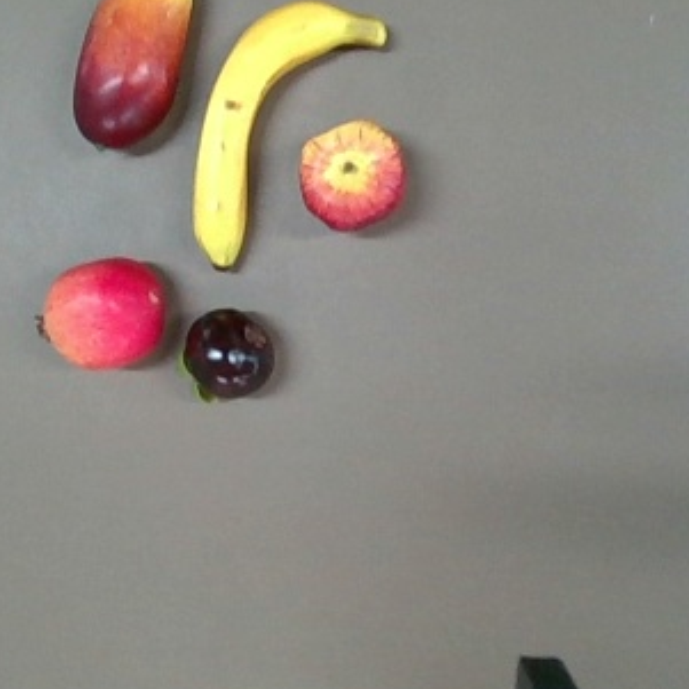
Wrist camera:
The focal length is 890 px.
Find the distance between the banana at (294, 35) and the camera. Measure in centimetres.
The camera is 56.8 cm from the banana at (294, 35).
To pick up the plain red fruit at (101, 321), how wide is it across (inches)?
roughly 3.2 in
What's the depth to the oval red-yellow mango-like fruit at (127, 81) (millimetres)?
I'd say 563 mm.
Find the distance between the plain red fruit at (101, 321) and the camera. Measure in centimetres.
I'd estimate 57.1 cm.
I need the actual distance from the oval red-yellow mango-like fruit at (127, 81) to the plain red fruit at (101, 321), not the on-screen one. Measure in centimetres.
About 15.4 cm, straight-line.
